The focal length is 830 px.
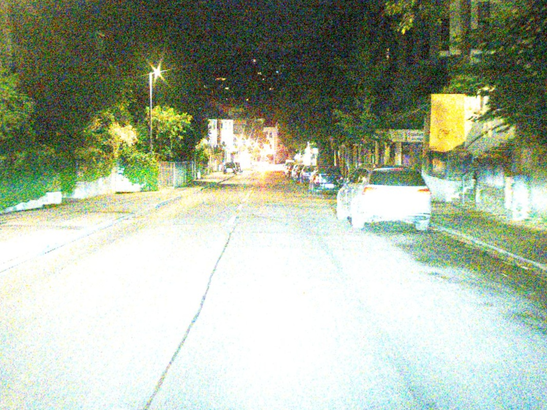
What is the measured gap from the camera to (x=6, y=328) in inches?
310

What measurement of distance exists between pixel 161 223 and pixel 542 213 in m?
9.20

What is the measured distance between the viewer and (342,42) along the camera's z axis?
48.7 metres

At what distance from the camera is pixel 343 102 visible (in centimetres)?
4949

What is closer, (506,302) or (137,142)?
(506,302)

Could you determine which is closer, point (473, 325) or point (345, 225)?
point (473, 325)

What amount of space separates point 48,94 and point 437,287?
93.2 ft

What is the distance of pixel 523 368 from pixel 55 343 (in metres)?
3.86

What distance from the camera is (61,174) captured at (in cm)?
3026

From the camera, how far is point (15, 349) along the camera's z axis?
6946 millimetres

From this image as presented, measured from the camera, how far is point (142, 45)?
49.4 m

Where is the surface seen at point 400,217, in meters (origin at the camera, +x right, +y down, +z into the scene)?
(2.88, 0.26, 18.80)

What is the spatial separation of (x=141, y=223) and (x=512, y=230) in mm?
9198

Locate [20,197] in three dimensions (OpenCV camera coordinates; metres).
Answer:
(-7.28, -0.22, 23.99)

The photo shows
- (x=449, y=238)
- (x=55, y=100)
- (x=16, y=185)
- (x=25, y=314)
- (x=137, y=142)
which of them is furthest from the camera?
(x=137, y=142)

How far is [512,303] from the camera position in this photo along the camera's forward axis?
30.6 ft

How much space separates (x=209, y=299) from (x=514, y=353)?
3640 mm

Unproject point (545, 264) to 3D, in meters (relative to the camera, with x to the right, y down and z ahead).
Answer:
(4.05, 0.84, 12.32)

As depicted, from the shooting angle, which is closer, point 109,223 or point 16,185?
point 109,223

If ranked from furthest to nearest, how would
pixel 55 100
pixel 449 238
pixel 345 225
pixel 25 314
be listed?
pixel 55 100 > pixel 345 225 > pixel 449 238 > pixel 25 314

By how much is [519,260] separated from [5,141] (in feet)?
49.1

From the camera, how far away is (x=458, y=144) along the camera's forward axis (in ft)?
105

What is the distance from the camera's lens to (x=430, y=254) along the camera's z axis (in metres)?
14.1
